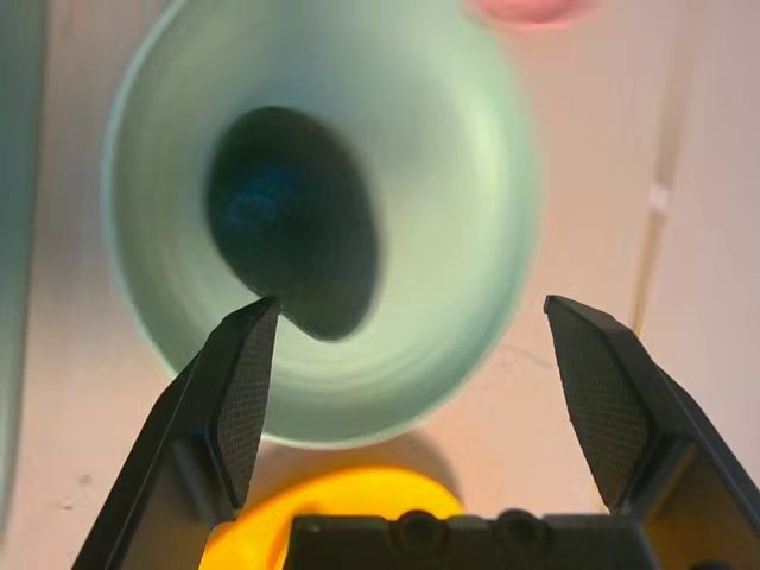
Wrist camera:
Which way, left or right, should the avocado be dragged across the image to reach the mint green plate near (474, 226)? Right
Is the width of the avocado greater than 0.1 meters? True or false? False
